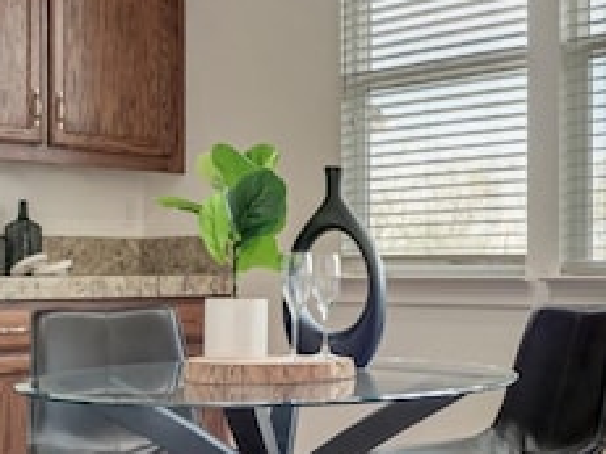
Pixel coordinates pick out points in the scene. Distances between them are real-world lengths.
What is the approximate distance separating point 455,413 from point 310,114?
51.2 inches

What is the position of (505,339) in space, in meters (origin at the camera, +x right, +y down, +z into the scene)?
(0.65, 0.36, 3.85)

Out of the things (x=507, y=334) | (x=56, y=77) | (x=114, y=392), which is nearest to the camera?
(x=114, y=392)

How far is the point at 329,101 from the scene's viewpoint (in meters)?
4.53

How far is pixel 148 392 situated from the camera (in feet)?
8.06

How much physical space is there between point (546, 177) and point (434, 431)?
96 cm

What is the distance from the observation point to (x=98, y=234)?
5.32 m

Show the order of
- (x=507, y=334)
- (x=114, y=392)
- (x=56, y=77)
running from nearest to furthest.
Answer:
(x=114, y=392)
(x=507, y=334)
(x=56, y=77)

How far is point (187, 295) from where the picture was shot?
4857mm

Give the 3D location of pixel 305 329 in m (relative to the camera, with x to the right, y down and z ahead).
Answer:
(0.01, 0.23, 2.80)

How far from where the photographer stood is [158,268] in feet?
17.6

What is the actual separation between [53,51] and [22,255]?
2.61ft

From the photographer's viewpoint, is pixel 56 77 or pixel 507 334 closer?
pixel 507 334

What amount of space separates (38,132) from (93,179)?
0.54 metres

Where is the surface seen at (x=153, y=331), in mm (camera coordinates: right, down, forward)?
(-428, 309, 3651)

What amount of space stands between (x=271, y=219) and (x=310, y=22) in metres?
1.96

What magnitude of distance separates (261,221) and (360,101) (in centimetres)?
169

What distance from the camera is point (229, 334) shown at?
2.76 meters

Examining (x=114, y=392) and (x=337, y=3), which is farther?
(x=337, y=3)

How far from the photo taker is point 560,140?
12.2ft

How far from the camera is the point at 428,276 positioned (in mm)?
4073

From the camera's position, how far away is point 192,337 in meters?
4.84

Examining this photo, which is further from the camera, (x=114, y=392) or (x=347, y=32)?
(x=347, y=32)
